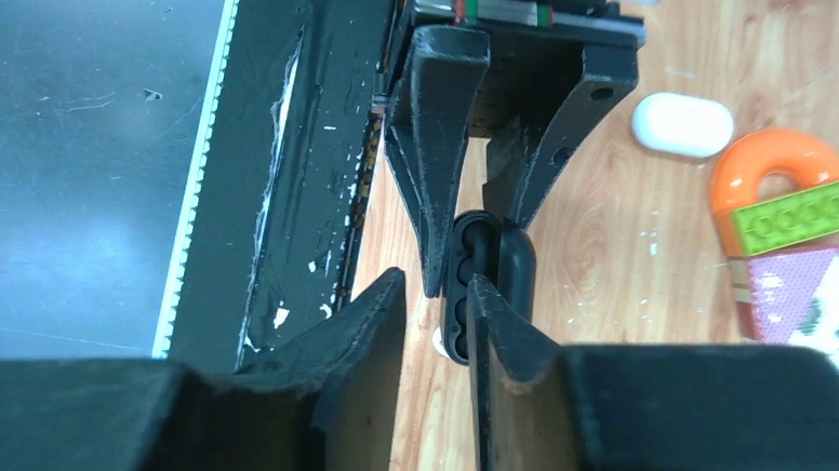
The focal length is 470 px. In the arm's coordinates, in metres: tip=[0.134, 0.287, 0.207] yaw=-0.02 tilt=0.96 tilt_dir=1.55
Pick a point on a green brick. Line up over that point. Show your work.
Green brick: at (835, 206)
Going straight down, the gripper lands at: (440, 277)
Error right in the image ~ 0.256 m
Error up in the image ~ 0.042 m
Image right, in the arm's axes = (cos(yaw), sin(yaw)) = (cos(-0.02), sin(-0.02)) = (1.000, -0.020)
Image up, in the arm's axes = (-sin(yaw), cos(yaw)) = (0.020, 1.000)
Move = error right * image right + error up * image up = 0.256 * (1.000, -0.020) + 0.042 * (0.020, 1.000) = (0.257, 0.037) m
New position = tip + move = (0.134, 0.287) + (0.257, 0.037) = (0.391, 0.324) m
Distance to move = sqrt(0.257**2 + 0.037**2) = 0.260 m
Lined up already (within 0.02 m)? 0.260 >= 0.02, so no
